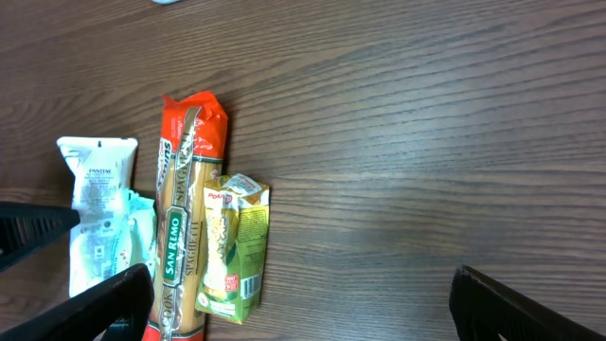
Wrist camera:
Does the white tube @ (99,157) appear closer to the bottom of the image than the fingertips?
No.
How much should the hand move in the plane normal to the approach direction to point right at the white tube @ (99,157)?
Go 0.23 meters left and 0.06 meters down.
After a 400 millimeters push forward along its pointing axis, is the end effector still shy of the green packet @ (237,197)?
no
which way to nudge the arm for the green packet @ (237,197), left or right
Left, as far as I can tell.
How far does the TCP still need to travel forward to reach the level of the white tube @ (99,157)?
0.24 meters in the pointing direction.
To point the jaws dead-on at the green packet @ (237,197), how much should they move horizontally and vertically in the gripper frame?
Shift 0.06 meters left and 0.07 meters down.
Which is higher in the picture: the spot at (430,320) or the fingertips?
In the picture, the fingertips appear higher than the spot at (430,320).
